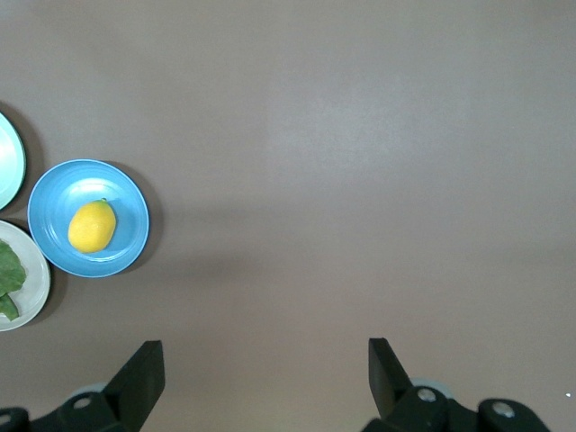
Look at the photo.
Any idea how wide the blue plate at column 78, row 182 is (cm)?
20 cm.
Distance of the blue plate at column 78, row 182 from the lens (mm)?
583 mm.
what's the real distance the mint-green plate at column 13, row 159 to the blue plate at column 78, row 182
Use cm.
11 cm.
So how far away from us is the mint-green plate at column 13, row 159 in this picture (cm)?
57 cm.
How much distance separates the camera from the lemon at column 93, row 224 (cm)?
54 cm.
